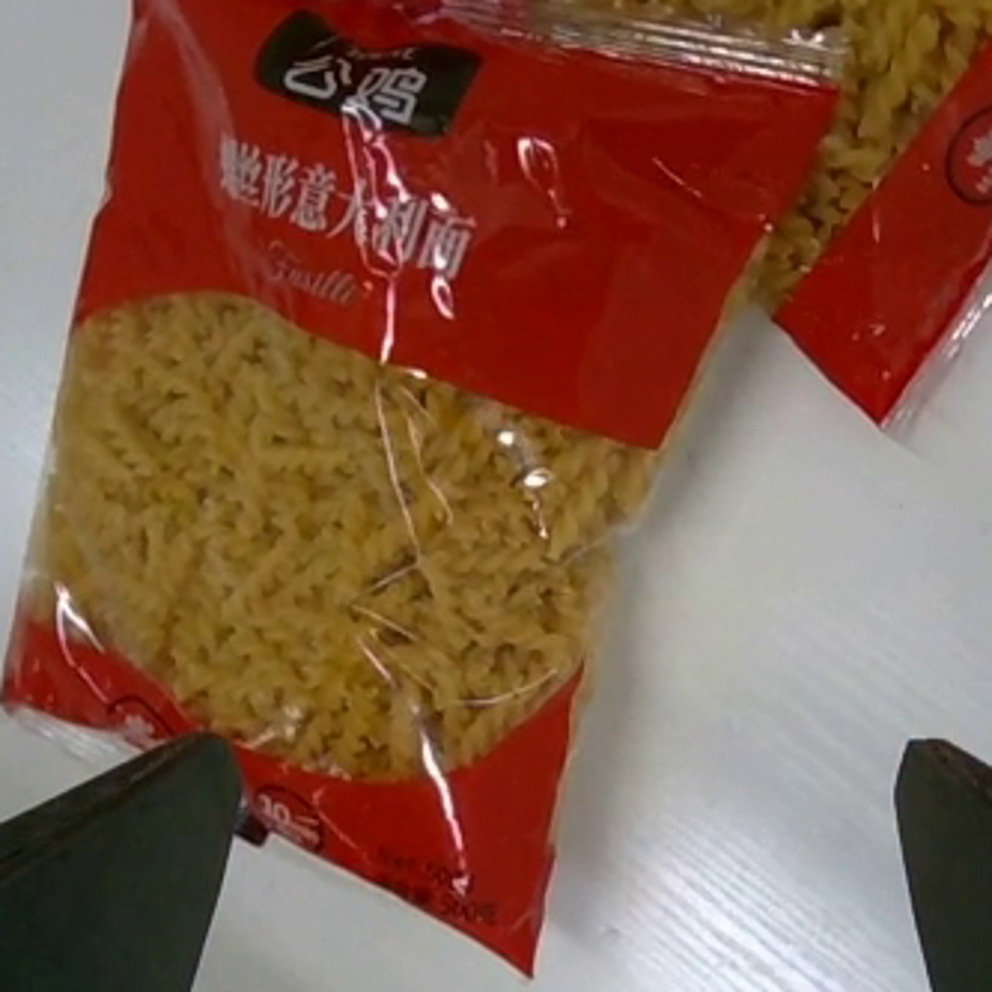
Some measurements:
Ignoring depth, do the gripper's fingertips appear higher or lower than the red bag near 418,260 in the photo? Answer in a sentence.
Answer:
In the photo, the gripper's fingertips appear lower than the red bag near 418,260.
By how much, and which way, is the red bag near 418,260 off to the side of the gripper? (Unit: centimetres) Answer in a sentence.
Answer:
The lateral shift required before the jaws line up with the red bag near 418,260 is 3.6 centimetres to the left.
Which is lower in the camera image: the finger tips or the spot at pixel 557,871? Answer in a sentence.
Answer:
In the camera image, the spot at pixel 557,871 appears lower than the finger tips.
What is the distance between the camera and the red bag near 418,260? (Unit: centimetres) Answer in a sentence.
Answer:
The z-distance from the camera to the red bag near 418,260 is 25.0 centimetres.
